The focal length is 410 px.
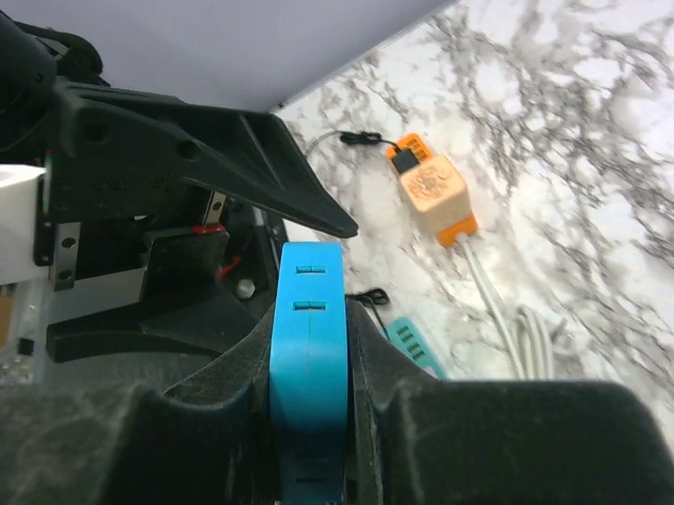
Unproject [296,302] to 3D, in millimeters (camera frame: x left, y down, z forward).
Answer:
(10, 11, 97)

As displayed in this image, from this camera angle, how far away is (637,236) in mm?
409

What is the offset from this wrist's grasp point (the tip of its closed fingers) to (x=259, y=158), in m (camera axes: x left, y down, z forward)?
(0.031, -0.064, 0.042)

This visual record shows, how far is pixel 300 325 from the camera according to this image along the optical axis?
0.302 ft

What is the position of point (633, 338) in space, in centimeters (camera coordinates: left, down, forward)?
(-27.0, 7.6, 37.6)

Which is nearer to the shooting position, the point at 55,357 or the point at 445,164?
the point at 55,357

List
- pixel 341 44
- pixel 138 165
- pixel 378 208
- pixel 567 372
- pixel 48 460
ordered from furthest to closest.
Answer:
pixel 341 44 > pixel 378 208 > pixel 567 372 > pixel 138 165 > pixel 48 460

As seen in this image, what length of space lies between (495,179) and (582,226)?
0.114 meters

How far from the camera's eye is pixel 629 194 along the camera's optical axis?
429mm

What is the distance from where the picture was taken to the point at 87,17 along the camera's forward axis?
1.939 ft

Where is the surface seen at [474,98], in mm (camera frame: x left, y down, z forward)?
(-185, -217, 566)

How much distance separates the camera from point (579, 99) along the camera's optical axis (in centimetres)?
49.9

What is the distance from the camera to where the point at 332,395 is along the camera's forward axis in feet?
0.281

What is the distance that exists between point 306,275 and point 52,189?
0.420 ft

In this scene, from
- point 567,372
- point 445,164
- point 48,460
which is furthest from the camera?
point 445,164

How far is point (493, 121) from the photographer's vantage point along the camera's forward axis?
0.537 meters

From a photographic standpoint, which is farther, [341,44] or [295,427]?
[341,44]

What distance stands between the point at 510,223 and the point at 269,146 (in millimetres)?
348

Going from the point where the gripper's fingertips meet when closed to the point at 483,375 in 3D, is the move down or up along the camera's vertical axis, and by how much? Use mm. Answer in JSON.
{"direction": "down", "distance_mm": 102}

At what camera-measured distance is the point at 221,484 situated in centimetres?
5.8

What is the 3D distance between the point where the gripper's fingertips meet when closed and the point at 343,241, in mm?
411

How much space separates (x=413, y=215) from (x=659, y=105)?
0.973 ft

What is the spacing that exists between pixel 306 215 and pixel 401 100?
0.501m

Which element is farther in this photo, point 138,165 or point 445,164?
point 445,164

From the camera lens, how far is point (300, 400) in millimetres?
84

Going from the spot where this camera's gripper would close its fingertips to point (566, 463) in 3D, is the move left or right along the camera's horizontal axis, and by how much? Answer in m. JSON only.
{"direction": "right", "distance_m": 0.022}

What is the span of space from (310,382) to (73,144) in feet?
0.424
